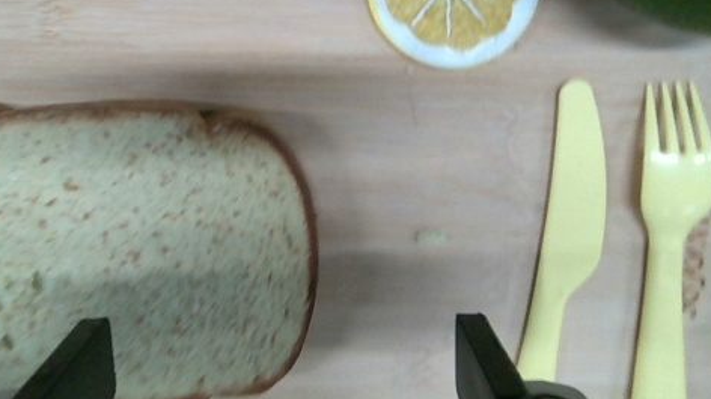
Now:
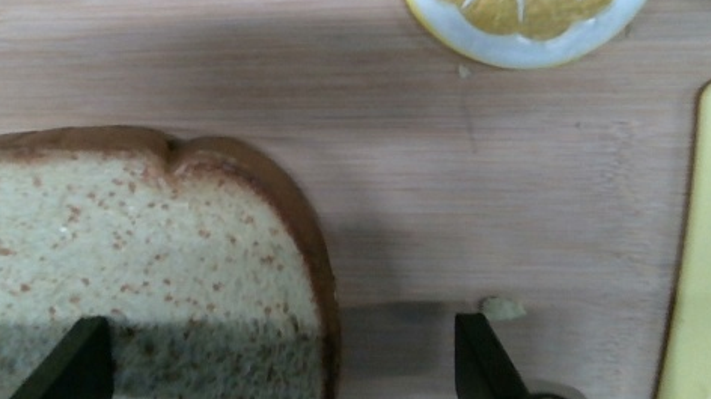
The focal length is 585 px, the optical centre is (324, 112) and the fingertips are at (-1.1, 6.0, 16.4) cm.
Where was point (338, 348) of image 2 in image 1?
[318, 260]
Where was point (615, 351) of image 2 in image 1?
[505, 267]
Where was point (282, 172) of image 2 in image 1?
[283, 136]
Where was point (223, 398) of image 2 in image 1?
[234, 298]
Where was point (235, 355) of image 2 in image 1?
[245, 265]
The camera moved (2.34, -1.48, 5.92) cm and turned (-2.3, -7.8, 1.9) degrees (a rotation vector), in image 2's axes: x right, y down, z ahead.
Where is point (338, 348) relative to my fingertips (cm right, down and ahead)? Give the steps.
In image 1: (318, 260)
Lens distortion: small
With the camera's turn undone = (318, 260) rotated by (2.3, 7.8, -1.9) degrees = (402, 235)
Disparity in y = 235 - 348 = -113 px
Pixels from centre = 235 - 112 = 123 px
Depth = (focal length · move down - pixels from centre · move ahead) / disparity = (585 · (-1.48) - 123 · 5.92) / (-113) = (-865.8 - 728.16) / (-113) = -1593.96 / (-113) = 14.1 cm
Right of the camera = (x - centre x) · depth / focal length = (338 - 324) · 14.1 / 585 = 0.3 cm
Down from the camera = (y - centre y) · depth / focal length = (348 - 112) · 14.1 / 585 = 5.7 cm
From the fingertips = (right, down, depth) - fingertips = (0.3, 5.7, 14.1) - (-1.1, 6.0, 16.4) = (1.4, -0.3, -2.3) cm
Between the fingers? yes
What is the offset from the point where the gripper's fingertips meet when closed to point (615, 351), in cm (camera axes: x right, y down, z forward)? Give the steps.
In image 1: (505, 267)
Lens distortion: small
With the camera's turn undone = (505, 267) rotated by (2.3, 7.8, -1.9) degrees = (599, 242)
Disparity in y = 242 - 351 = -109 px
Pixels from centre = 242 - 112 = 130 px
Depth = (focal length · move down - pixels from centre · move ahead) / disparity = (585 · (-1.48) - 130 · 5.92) / (-109) = (-865.8 - 769.6) / (-109) = -1635.4 / (-109) = 15.0 cm
Right of the camera ≈ 7.6 cm
Down from the camera ≈ 6.2 cm
From the fingertips = (right, down, depth) - fingertips = (7.6, 6.2, 15.0) - (-1.1, 6.0, 16.4) = (8.7, 0.2, -1.4) cm
Between the fingers? no
